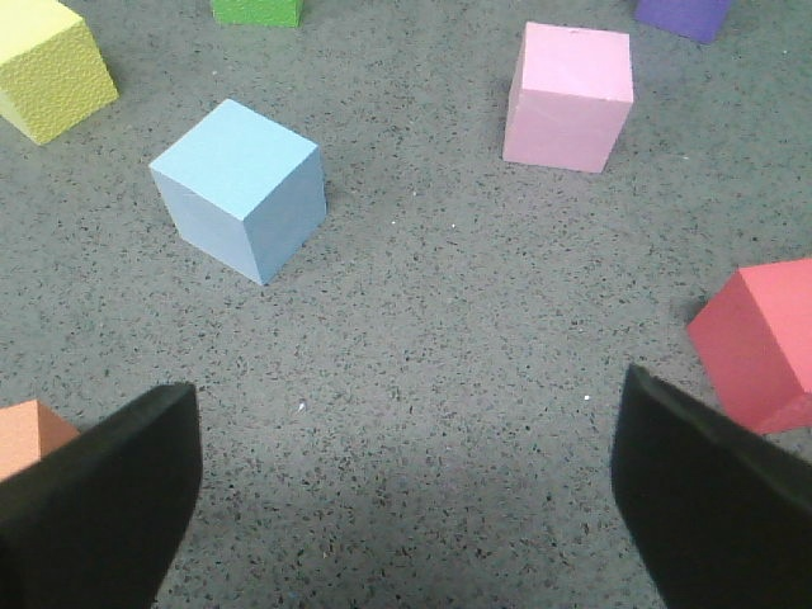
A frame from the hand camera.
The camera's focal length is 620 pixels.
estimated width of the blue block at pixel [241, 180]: 8.2 cm
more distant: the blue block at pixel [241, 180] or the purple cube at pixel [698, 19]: the purple cube
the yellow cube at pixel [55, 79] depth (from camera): 37.1 cm
